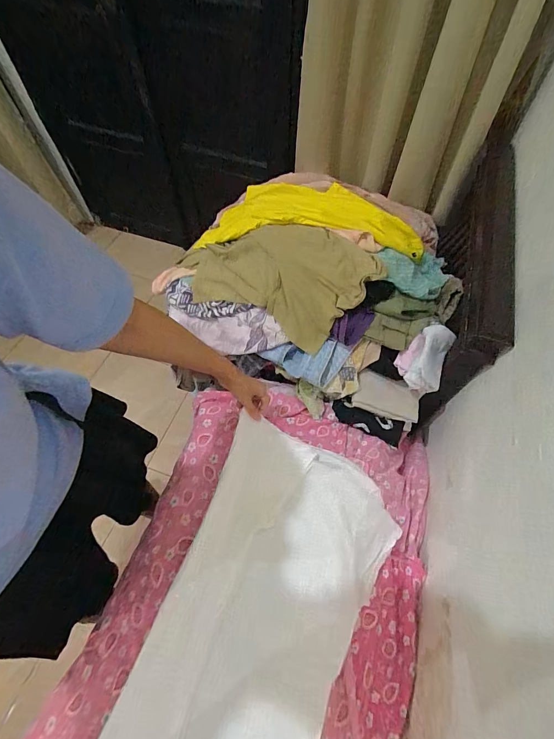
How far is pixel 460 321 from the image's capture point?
0.698 meters

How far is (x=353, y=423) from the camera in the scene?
73.7 cm

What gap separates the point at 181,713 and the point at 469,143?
1.357 m

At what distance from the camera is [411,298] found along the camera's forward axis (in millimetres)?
714

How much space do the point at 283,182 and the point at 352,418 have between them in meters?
0.643

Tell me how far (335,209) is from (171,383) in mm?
887

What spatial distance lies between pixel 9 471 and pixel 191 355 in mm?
245

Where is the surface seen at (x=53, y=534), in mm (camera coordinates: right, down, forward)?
(-445, 327, 717)

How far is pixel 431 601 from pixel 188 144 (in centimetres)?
170.1

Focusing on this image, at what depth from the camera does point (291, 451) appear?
0.625m

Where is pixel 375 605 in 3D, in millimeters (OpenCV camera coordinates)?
(163, 381, 574)

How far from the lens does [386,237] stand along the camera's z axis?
0.723 m

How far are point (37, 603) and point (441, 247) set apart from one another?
122.0 centimetres

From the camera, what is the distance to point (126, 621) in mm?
560

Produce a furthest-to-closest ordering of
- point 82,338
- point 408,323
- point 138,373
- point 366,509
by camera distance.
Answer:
point 138,373 → point 408,323 → point 366,509 → point 82,338

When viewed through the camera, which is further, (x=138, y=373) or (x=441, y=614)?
(x=138, y=373)

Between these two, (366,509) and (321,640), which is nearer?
(321,640)

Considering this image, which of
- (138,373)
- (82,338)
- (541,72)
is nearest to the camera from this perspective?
(82,338)

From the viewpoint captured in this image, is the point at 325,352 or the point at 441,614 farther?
the point at 325,352

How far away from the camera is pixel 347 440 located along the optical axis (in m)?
0.710

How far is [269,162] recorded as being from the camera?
134.9cm

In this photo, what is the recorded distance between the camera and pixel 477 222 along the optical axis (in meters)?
0.844

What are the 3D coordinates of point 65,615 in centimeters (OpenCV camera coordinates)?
(-39.8, 46.1, 68.3)
